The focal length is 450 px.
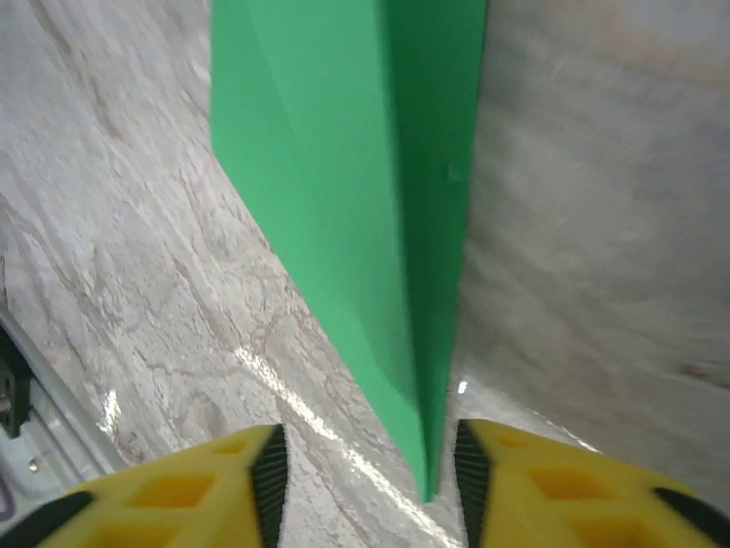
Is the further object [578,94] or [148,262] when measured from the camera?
[148,262]

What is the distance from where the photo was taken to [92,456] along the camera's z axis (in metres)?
0.266

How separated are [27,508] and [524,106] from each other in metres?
0.465

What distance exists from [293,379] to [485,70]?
4.30 inches

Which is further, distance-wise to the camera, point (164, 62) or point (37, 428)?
point (37, 428)

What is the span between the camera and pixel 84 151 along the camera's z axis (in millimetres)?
211

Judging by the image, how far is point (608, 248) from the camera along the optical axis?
3.55 inches

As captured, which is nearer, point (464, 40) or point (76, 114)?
point (464, 40)

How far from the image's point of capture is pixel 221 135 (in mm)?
148

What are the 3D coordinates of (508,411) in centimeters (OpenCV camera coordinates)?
(3.5, 3.3, 10.8)

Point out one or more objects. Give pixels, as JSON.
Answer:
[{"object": "plane", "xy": [342, 171]}]

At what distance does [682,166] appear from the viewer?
0.266ft

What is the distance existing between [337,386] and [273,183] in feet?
0.215

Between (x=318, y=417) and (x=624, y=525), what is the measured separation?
10.3cm

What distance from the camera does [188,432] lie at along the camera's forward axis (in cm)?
19.6

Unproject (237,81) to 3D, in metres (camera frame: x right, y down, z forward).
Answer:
(-0.040, -0.060, 0.137)

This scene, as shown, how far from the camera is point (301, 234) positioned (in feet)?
0.429

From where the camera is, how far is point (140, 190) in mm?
187
